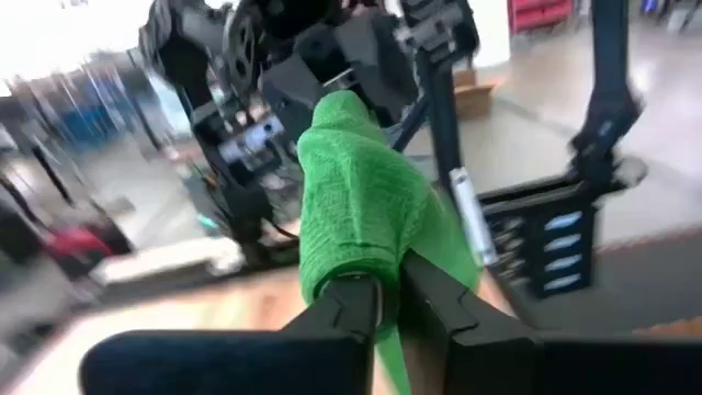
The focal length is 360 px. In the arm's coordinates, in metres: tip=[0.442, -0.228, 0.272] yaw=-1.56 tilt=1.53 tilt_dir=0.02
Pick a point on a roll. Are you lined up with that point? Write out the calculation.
Roll: pixel (357, 203)
Where the gripper would land if lowered straight down: (386, 262)
Error right in the image ≈ -0.004 m
Error up in the image ≈ -0.003 m
Image right, in the arm's axes = (cos(yaw), sin(yaw)) = (cos(-1.56), sin(-1.56)) = (0.011, -1.000)
Image up, in the arm's axes = (-sin(yaw), cos(yaw)) = (1.000, 0.011)
Move = error right * image right + error up * image up = -0.004 * (0.011, -1.000) + (-0.003) * (1.000, 0.011) = (-0.003, 0.004) m
Target = tip + move = (0.442, -0.228) + (-0.003, 0.004) = (0.439, -0.224) m
Distance to move = sqrt((-0.003)^2 + 0.004^2) = 0.005 m
Lined up (within 0.02 m)? 0.005 < 0.02, so yes
